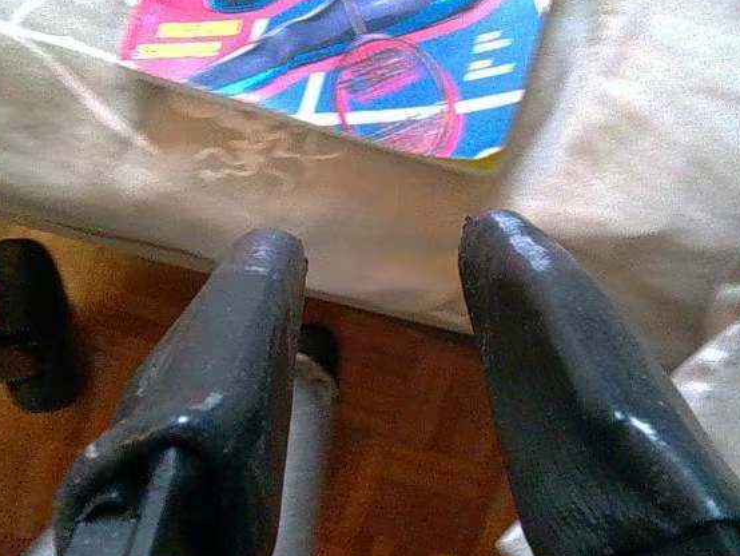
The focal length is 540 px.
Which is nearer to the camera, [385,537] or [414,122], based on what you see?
[414,122]

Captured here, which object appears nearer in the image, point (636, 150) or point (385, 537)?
point (636, 150)

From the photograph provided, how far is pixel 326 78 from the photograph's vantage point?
0.646 ft

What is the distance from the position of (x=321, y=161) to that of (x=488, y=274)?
0.467ft

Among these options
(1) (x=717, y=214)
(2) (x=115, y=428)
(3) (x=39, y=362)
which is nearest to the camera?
(2) (x=115, y=428)

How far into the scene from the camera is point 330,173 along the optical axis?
0.707ft

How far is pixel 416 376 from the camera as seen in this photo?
683mm

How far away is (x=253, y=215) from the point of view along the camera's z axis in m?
0.224

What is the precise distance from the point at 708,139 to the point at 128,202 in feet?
0.766

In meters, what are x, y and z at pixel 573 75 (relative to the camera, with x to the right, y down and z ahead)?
(0.077, -0.077, 0.204)

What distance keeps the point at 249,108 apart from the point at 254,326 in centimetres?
15.9

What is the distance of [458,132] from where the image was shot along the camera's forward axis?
0.195 metres

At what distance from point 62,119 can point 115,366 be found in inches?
20.94

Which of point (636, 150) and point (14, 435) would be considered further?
point (14, 435)

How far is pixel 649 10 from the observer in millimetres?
201

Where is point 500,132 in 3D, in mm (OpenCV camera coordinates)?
(47, -52, 194)

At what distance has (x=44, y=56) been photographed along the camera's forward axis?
206 mm

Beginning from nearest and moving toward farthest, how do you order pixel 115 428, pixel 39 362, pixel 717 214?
1. pixel 115 428
2. pixel 717 214
3. pixel 39 362

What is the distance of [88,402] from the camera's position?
0.679m

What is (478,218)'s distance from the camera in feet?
0.316

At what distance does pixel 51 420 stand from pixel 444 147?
0.688 meters

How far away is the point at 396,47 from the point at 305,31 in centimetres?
3.4

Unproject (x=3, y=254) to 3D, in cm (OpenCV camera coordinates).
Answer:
(-43.1, -2.7, 62.4)
